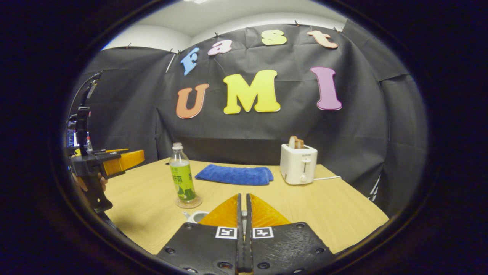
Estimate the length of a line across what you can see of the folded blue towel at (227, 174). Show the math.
Physical size ≈ 37.3 cm
Edges: (198, 173), (273, 177)
Apparent size = √((273 - 198)² + (177 - 173)²) = 75 px
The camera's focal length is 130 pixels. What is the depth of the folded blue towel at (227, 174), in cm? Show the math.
Depth = focal length · physical size / apparent size = 130 · 37.3 / 75 = 64.7 cm
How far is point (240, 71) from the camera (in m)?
0.70
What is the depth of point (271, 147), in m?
0.72
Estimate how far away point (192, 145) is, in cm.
91.7
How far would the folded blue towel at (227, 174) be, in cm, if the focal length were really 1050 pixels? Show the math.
Depth = focal length · physical size / apparent size = 1050 · 37.3 / 75 = 522.2 cm
